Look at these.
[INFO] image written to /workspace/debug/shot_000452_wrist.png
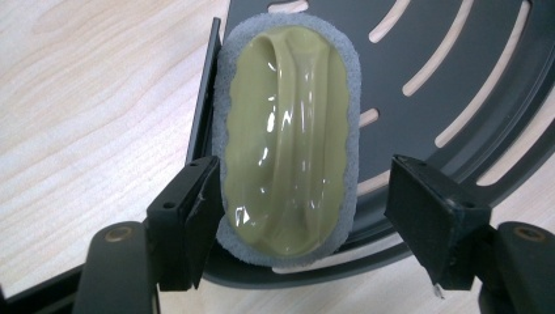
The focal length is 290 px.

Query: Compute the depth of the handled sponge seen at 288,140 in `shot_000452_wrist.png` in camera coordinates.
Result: 0.132 m
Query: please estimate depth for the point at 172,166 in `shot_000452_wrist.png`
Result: 0.168 m
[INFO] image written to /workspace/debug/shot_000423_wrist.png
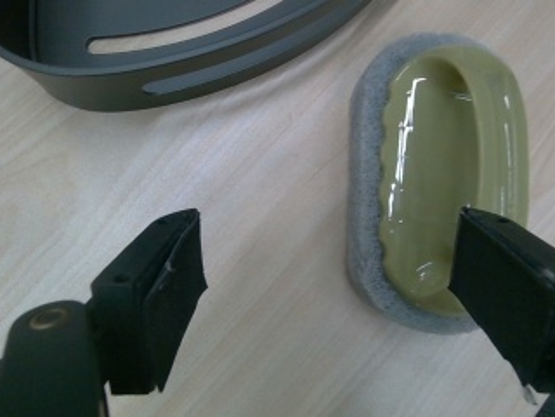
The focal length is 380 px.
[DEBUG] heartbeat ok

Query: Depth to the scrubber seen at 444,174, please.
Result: 0.149 m
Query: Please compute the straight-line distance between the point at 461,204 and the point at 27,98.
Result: 0.190 m
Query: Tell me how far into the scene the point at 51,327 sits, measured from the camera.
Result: 0.063 m
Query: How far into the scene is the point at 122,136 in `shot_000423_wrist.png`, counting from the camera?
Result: 0.173 m
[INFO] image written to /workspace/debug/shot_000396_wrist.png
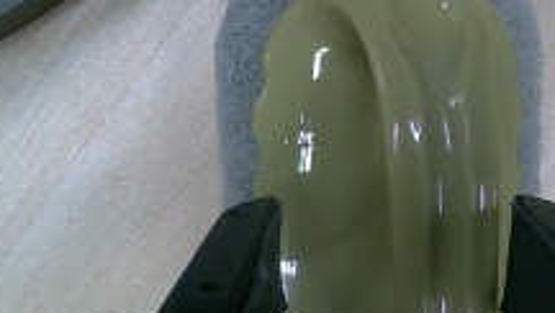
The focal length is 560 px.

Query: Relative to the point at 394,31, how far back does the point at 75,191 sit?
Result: 0.056 m
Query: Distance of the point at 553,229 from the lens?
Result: 0.082 m
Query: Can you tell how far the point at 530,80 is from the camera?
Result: 0.149 m
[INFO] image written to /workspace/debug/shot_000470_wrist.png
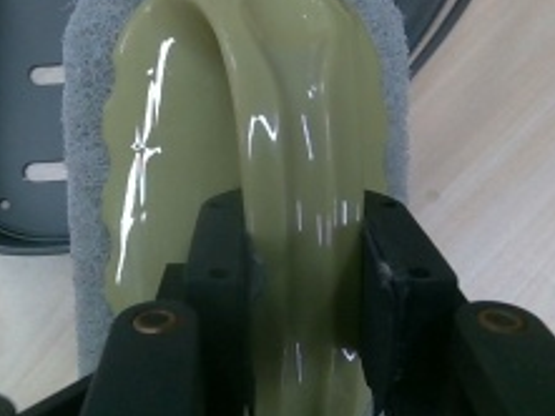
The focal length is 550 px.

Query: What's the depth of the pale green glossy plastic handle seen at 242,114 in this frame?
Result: 0.087 m
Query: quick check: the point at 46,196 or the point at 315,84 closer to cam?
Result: the point at 315,84
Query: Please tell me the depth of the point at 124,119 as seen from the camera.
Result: 0.096 m
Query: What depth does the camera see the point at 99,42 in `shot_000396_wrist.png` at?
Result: 0.146 m
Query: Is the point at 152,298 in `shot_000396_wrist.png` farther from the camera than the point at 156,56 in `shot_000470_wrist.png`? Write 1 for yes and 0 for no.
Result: 1
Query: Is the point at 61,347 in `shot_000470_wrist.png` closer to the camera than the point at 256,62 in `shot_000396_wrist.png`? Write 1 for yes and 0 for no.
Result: 0
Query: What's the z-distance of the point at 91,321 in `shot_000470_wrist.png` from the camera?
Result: 0.125 m
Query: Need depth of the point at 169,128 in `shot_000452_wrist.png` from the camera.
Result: 0.167 m
